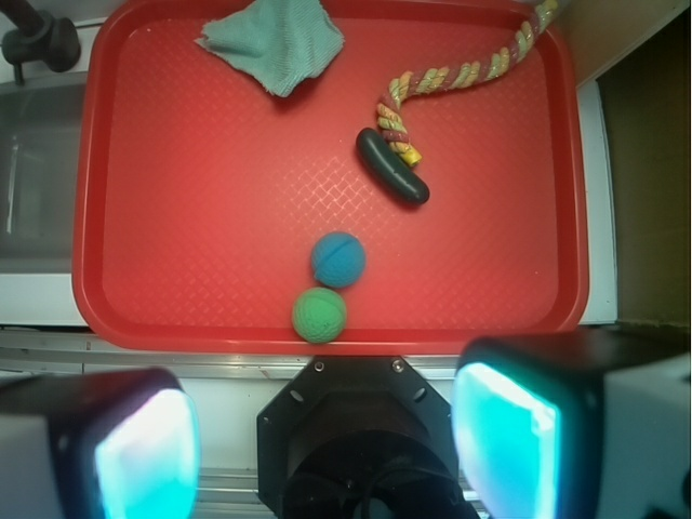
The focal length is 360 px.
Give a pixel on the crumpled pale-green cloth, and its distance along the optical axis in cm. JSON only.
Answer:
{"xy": [276, 42], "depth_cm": 27.5}

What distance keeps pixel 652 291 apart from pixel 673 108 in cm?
14.1

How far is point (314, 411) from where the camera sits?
25.4cm

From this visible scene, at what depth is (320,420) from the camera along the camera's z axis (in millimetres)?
232

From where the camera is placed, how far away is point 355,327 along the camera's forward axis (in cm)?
28.1

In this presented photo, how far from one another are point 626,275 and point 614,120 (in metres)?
0.137

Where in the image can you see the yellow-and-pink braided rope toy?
(454, 75)

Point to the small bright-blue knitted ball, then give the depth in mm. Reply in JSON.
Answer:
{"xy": [338, 261], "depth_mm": 250}

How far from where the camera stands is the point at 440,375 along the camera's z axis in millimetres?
281

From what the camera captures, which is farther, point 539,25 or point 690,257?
point 539,25

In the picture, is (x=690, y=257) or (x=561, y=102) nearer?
(x=690, y=257)

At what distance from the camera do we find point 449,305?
284mm

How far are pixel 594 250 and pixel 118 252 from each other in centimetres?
39.8

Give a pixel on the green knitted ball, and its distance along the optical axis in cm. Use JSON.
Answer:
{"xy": [320, 314], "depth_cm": 24.5}

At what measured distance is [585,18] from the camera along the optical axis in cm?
26.3

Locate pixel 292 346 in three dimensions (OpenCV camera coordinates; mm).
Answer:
(-27, 61, 268)

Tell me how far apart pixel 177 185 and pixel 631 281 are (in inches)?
15.15

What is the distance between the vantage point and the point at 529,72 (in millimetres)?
296

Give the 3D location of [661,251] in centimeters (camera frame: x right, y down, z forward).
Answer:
(25.9, -1.0, 25.4)

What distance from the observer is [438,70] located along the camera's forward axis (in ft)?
0.915
